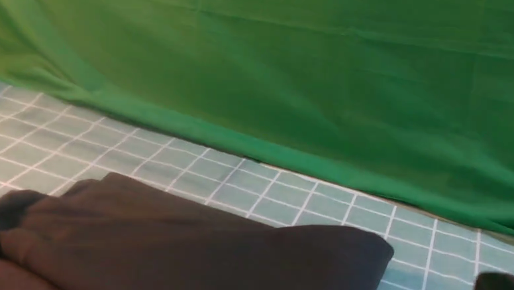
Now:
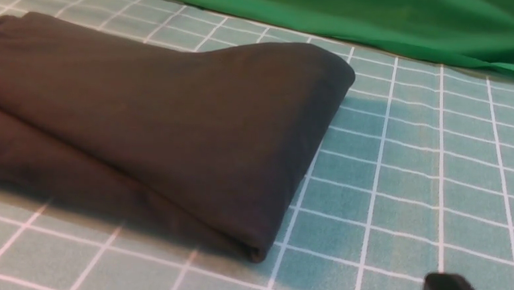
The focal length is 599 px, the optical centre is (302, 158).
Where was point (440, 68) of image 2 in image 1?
[477, 233]
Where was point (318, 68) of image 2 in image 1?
[359, 252]
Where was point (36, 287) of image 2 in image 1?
out of view
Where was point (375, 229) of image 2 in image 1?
out of view
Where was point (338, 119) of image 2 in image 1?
out of view
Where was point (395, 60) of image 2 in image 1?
[434, 222]
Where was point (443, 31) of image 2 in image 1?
[481, 196]
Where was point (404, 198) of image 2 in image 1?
out of view
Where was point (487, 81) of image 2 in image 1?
out of view
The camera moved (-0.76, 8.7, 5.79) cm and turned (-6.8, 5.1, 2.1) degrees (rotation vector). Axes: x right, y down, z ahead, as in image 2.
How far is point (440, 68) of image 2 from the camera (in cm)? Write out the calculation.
Same point in image 1: (477, 233)
Lens distortion: small
With the camera's turn undone = (477, 233) rotated by (6.8, -5.1, -2.1) degrees = (421, 155)
Parallax in y = 155 - 68 = 87 px
Pixels from centre = 155 - 158 = -3 px
Depth = (focal length * move down - pixels from centre * move ahead) / parallax = (599 * 8.7 - (-3) * 5.79) / 87 = (5211.3 - (-17.37)) / 87 = 5228.67 / 87 = 60.1 cm
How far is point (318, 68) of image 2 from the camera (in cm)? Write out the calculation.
Same point in image 1: (359, 252)
Lens distortion: small
With the camera's turn undone = (359, 252) rotated by (6.8, -5.1, -2.1) degrees = (307, 179)
Parallax in y = 179 - 68 = 111 px
Pixels from centre = 179 - 158 = 21 px
Depth = (focal length * move down - pixels from centre * move ahead) / parallax = (599 * 8.7 - 21 * 5.79) / 111 = (5211.3 - 121.59) / 111 = 5089.71 / 111 = 45.9 cm
